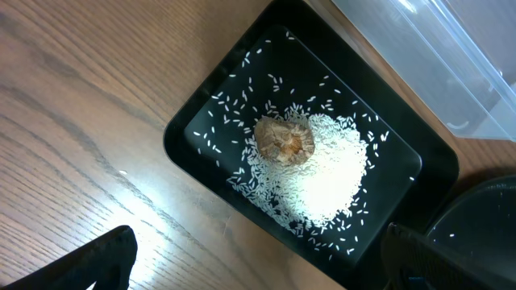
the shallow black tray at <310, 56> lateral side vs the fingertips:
right
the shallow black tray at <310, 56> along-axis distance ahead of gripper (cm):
22.4
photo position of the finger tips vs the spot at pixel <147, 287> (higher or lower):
higher
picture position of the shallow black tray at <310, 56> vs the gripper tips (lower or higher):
higher
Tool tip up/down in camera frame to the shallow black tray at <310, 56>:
up
